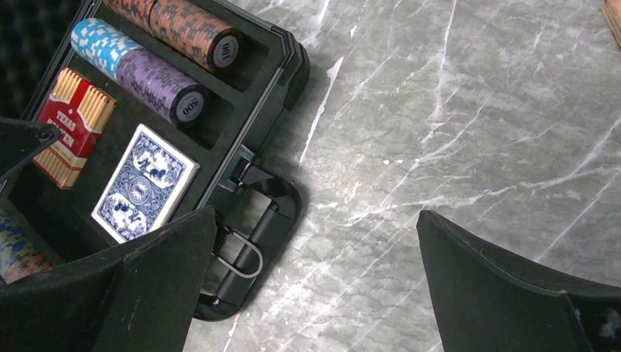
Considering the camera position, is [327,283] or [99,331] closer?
[99,331]

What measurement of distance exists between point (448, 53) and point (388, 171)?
104mm

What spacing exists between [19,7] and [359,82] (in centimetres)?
31.8

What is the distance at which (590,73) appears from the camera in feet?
0.76

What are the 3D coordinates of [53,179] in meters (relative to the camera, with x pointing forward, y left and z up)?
(0.318, 0.228, -0.003)

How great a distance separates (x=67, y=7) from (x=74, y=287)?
373 mm

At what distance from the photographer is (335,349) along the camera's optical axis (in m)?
0.28

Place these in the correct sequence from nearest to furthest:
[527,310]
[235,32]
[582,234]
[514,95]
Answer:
[527,310]
[582,234]
[514,95]
[235,32]

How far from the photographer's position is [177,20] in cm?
27.2

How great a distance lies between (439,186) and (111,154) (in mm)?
275

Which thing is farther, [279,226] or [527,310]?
[279,226]

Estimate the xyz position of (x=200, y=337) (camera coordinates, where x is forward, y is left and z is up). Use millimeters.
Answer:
(324, 100, -147)

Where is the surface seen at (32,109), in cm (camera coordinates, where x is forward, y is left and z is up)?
(34.8, 26.9, 6.4)

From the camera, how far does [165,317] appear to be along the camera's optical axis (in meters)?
0.11

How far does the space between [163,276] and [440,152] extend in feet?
0.72

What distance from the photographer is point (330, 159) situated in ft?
0.97

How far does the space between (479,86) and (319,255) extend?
0.18m

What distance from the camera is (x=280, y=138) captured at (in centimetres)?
31.2

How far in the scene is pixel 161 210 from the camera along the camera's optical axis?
27.5cm

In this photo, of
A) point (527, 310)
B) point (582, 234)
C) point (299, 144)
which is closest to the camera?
point (527, 310)

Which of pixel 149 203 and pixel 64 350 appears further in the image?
pixel 149 203

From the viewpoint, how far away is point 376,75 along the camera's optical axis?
28.6cm

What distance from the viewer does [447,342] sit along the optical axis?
112mm
